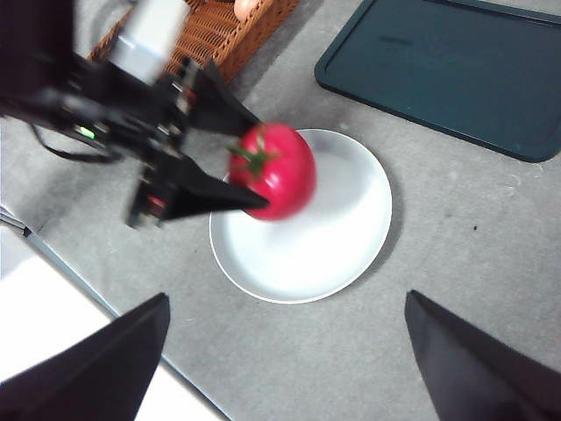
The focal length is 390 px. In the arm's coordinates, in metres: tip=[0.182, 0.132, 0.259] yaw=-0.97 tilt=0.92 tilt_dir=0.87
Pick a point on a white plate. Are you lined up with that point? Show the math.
White plate: pixel (299, 259)
Where the gripper would land if it went straight down: (385, 381)
Error right in the picture ≈ -0.066 m
Error up in the picture ≈ 0.108 m
Picture right, in the arm's axes = (cos(yaw), sin(yaw)) = (cos(-0.97), sin(-0.97)) = (0.565, -0.825)
Picture up, in the arm's axes = (-sin(yaw), cos(yaw)) = (0.825, 0.565)
Move = error right × picture right + error up × picture up = -0.066 × (0.565, -0.825) + 0.108 × (0.825, 0.565) = (0.052, 0.115) m
Target = tip + move = (0.182, 0.132) + (0.052, 0.115) = (0.234, 0.247) m
Length of the move = √(0.052² + 0.115²) = 0.126 m
Lined up (within 0.02 m)? 0.126 ≥ 0.02, so no
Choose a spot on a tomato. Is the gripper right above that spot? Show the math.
Tomato: pixel (272, 160)
Where the gripper would land if it went straight down: (385, 381)
Error right in the picture ≈ -0.050 m
Error up in the picture ≈ 0.140 m
Picture right, in the arm's axes = (cos(yaw), sin(yaw)) = (cos(-0.97), sin(-0.97)) = (0.565, -0.825)
Picture up, in the arm's axes = (-sin(yaw), cos(yaw)) = (0.825, 0.565)
Move = error right × picture right + error up × picture up = -0.050 × (0.565, -0.825) + 0.140 × (0.825, 0.565) = (0.087, 0.120) m
Target = tip + move = (0.182, 0.132) + (0.087, 0.120) = (0.269, 0.252) m
Length of the move = √(0.087² + 0.120²) = 0.148 m
Lined up (within 0.02 m)? 0.148 ≥ 0.02, so no
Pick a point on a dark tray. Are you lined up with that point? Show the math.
Dark tray: pixel (468, 69)
Where the gripper would land if it went straight down: (385, 381)
Error right in the picture ≈ 0.120 m
Error up in the picture ≈ 0.290 m
Picture right, in the arm's axes = (cos(yaw), sin(yaw)) = (cos(-0.97), sin(-0.97)) = (0.565, -0.825)
Picture up, in the arm's axes = (-sin(yaw), cos(yaw)) = (0.825, 0.565)
Move = error right × picture right + error up × picture up = 0.120 × (0.565, -0.825) + 0.290 × (0.825, 0.565) = (0.307, 0.065) m
Target = tip + move = (0.182, 0.132) + (0.307, 0.065) = (0.489, 0.197) m
Length of the move = √(0.307² + 0.065²) = 0.314 m
Lined up (within 0.02 m)? 0.314 ≥ 0.02, so no
